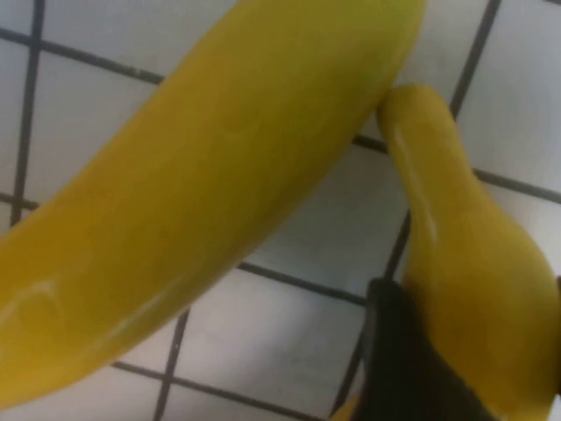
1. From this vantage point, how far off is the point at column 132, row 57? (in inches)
Estimated at 5.5 in.
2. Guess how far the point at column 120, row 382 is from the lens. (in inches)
Close to 6.7 in.
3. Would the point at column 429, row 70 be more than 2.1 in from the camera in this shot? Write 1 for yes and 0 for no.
1
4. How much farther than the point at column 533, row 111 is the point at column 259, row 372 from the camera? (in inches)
The point at column 259, row 372 is farther by 1.3 in.
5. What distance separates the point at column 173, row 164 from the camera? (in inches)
Estimated at 3.8 in.
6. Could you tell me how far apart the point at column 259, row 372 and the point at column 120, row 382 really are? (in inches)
My estimate is 1.8 in.
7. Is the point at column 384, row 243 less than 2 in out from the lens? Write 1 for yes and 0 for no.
0
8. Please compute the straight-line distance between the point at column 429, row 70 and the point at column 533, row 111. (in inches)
Straight line: 1.1 in.
